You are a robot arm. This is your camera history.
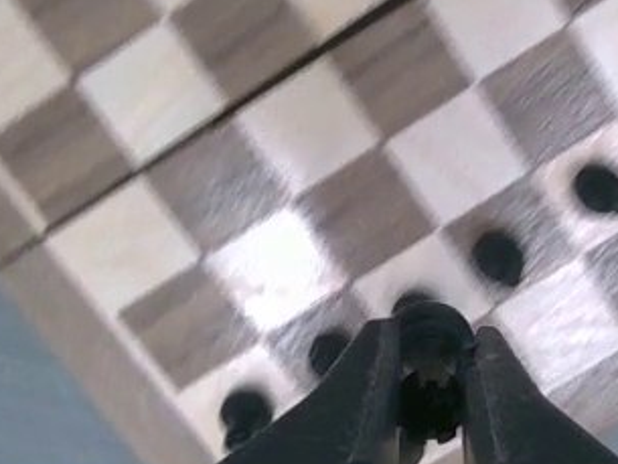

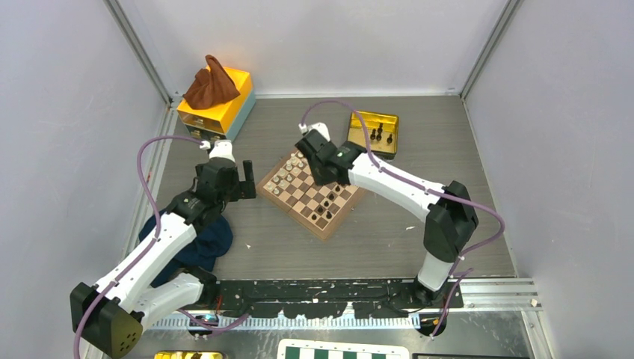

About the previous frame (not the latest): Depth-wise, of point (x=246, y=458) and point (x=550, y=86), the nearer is point (x=246, y=458).
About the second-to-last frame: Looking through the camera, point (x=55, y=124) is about 25.2 cm away.
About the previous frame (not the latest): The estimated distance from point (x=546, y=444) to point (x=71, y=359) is 20.2 cm.
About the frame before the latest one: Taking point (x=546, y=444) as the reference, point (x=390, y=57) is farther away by 15.1 cm.
